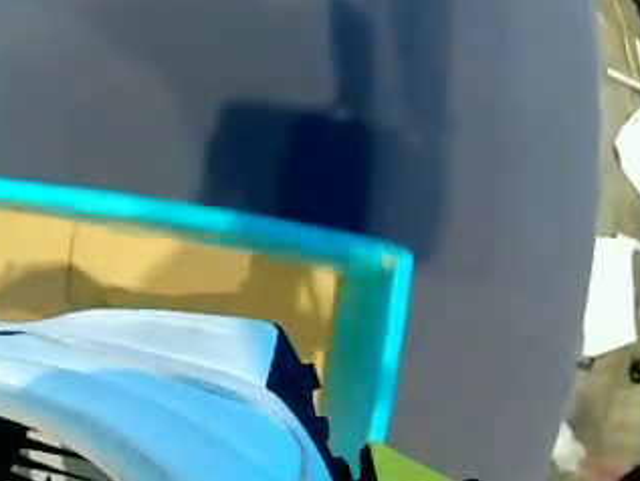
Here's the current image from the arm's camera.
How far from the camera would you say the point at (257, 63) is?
~32.2 cm
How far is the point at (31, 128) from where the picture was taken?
~29.9 cm
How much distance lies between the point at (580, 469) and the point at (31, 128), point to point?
~164.1 cm
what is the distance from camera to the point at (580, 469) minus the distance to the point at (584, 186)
~75.2 cm
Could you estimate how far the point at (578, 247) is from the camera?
~34.6 cm
